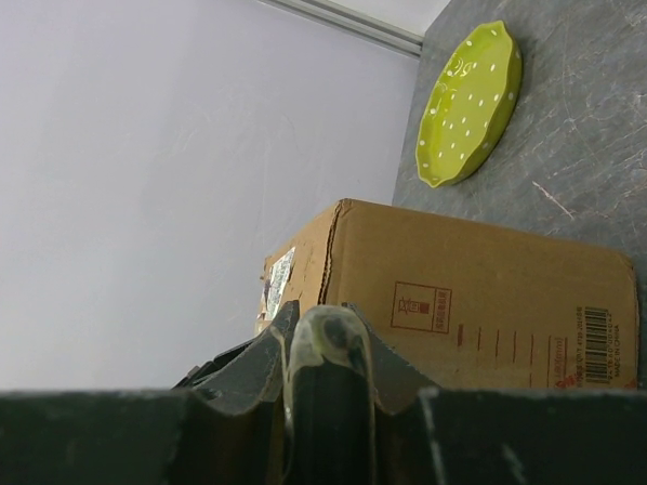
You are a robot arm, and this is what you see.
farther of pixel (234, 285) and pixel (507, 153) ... Pixel (234, 285)
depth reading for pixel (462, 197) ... 19.3 inches
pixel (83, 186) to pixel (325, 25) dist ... 20.4 inches
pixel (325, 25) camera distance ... 31.6 inches
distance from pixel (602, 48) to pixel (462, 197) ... 7.8 inches
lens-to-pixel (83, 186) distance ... 26.7 inches
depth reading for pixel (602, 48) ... 13.1 inches
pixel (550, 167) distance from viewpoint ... 14.1 inches
